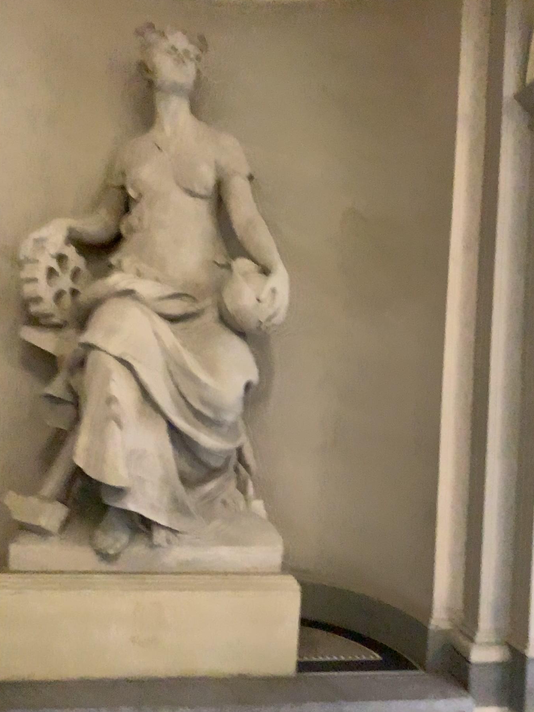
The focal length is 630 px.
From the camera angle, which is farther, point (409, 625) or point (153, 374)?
point (409, 625)

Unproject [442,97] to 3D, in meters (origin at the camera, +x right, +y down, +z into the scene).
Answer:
(1.08, -1.59, 3.86)

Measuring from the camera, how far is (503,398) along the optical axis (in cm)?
337

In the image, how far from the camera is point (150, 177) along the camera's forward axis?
3.72m

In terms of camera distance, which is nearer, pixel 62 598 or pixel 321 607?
pixel 62 598

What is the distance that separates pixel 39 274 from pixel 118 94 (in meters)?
1.60

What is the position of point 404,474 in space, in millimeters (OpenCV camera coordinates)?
(839, 728, 3829)

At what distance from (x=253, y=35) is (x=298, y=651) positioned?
13.4 feet

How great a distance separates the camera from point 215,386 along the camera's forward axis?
3164 mm

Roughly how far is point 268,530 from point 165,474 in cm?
74

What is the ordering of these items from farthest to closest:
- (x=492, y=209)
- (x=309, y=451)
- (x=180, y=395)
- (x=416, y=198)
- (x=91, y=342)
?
(x=309, y=451), (x=416, y=198), (x=492, y=209), (x=180, y=395), (x=91, y=342)

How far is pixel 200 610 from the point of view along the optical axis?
320 cm

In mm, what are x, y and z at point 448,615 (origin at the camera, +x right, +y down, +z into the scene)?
(1009, 1449, 3477)

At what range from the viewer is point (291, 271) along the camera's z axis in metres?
4.36

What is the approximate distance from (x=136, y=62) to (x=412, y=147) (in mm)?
2000

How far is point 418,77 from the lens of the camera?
3984mm

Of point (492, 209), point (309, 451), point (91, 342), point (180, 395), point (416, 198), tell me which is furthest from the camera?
point (309, 451)

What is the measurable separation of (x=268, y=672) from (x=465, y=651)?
1.05m

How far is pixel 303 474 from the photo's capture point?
4.24 m

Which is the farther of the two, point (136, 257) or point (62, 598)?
point (136, 257)

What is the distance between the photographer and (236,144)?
156 inches

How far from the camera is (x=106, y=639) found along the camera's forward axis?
10.2ft

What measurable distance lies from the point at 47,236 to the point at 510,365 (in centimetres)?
265
